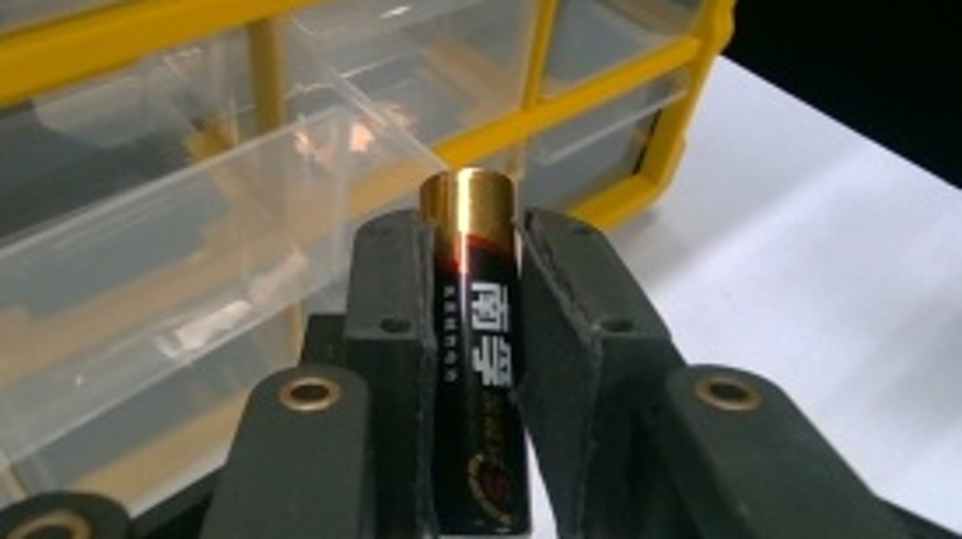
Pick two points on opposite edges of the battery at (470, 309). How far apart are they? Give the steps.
True size ≈ 4.3 cm
Opposite edges: (464, 169), (482, 533)
Size in the image = √((482 − 464)² + (533 − 169)²) = 364 px
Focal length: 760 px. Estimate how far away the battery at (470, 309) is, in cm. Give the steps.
Depth = focal length × true size ÷ size in the image = 760 × 4.3 ÷ 364 = 9.0 cm
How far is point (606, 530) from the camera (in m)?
0.079
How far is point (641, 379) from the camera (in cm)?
7.3
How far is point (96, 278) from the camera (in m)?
0.177
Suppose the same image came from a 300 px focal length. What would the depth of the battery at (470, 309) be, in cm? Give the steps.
Depth = focal length × true size ÷ size in the image = 300 × 4.3 ÷ 364 = 3.5 cm
